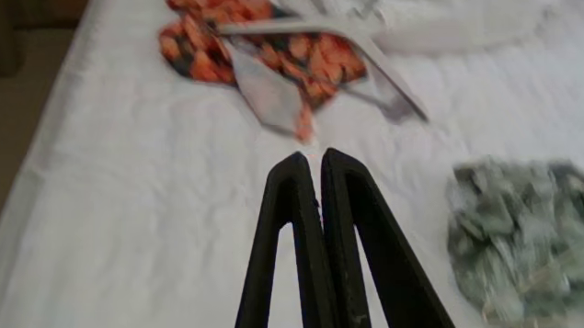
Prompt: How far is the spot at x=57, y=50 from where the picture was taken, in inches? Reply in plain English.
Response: In this image, the depth of the spot at x=57, y=50 is roughly 87.9 inches.

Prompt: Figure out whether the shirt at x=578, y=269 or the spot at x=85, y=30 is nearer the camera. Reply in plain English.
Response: Of the spot at x=85, y=30 and the shirt at x=578, y=269, the shallower in depth is the shirt at x=578, y=269.

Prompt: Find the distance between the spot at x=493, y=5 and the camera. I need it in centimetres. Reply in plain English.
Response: The depth of the spot at x=493, y=5 is 117.3 centimetres.

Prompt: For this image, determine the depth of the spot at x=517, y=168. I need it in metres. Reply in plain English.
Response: The z-distance from the camera to the spot at x=517, y=168 is 0.844 metres.

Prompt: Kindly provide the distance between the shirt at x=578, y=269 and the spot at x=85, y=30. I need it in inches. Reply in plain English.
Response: A string stretched from the shirt at x=578, y=269 to the spot at x=85, y=30 would measure 38.4 inches.

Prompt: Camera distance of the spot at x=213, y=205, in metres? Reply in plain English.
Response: In camera coordinates, the spot at x=213, y=205 has a depth of 0.872 metres.

